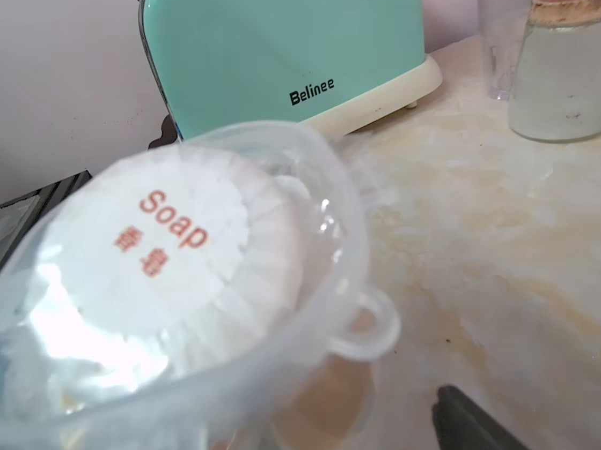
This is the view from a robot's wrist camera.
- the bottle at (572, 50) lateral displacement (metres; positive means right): 0.202
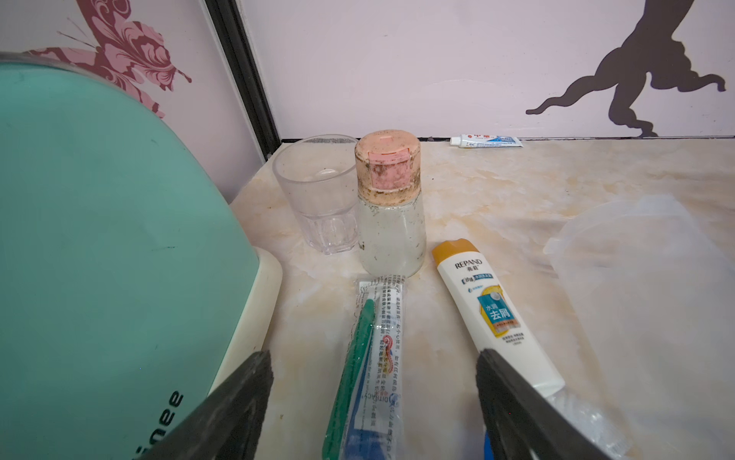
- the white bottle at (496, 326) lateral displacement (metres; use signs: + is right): 0.085
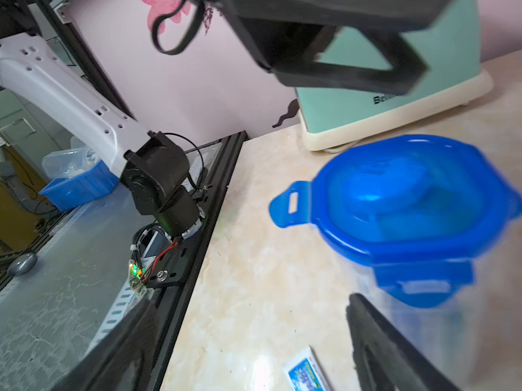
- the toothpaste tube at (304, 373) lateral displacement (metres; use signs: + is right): 0.042
